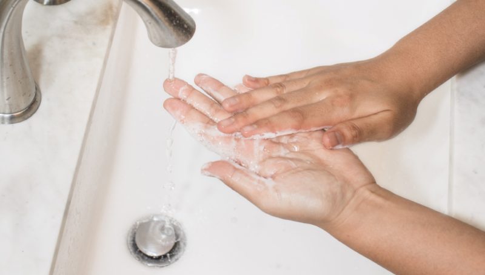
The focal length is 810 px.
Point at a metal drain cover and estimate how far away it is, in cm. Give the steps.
Location: (156, 240)
Endpoints: (127, 240), (185, 241)
Span in the image = √((185 − 127)² + (241 − 240)²) = 58 px
True span ≈ 5.7 cm
Distance = focal length × true span / span in the image = 810 × 5.7 / 58 = 79.6 cm
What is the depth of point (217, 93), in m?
0.786
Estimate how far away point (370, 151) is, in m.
0.861
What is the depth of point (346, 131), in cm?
71.8
